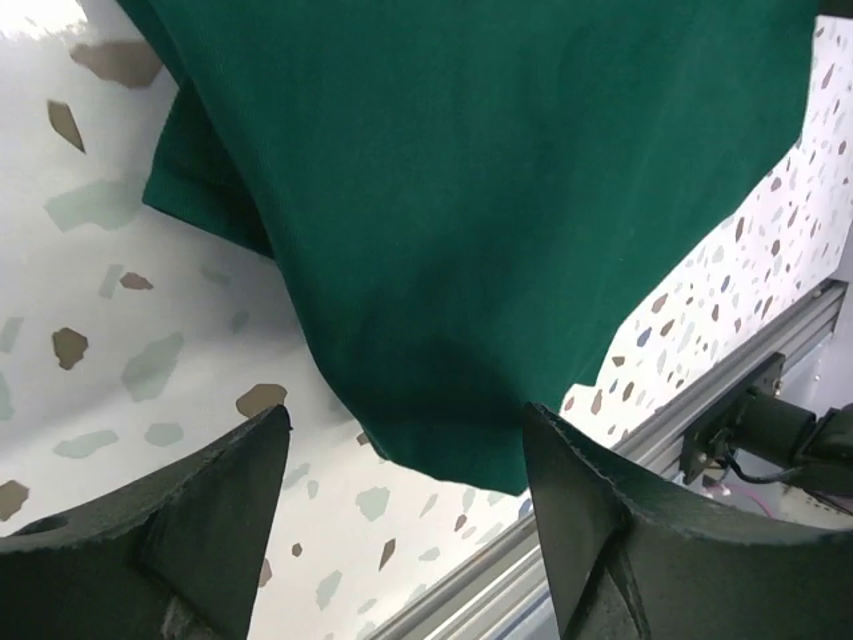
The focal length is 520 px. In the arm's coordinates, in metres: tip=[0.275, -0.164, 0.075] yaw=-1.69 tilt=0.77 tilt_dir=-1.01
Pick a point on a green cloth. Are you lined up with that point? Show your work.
Green cloth: at (469, 180)
Where the gripper would land, going straight down: (366, 380)
Error right in the picture: about 0.040 m
Error up in the picture: about 0.058 m
Picture right, in the arm's axes = (cos(yaw), sin(yaw)) = (cos(-1.69), sin(-1.69)) = (-0.119, -0.993)
Picture up, in the arm's axes = (-sin(yaw), cos(yaw)) = (0.993, -0.119)
Move = error right * picture right + error up * picture up = 0.040 * (-0.119, -0.993) + 0.058 * (0.993, -0.119) = (0.053, -0.047) m
New position = tip + move = (0.275, -0.164) + (0.053, -0.047) = (0.328, -0.211) m
Distance to move = sqrt(0.053^2 + (-0.047)^2) = 0.071 m
Lined up (within 0.02 m)? 0.071 >= 0.02, so no
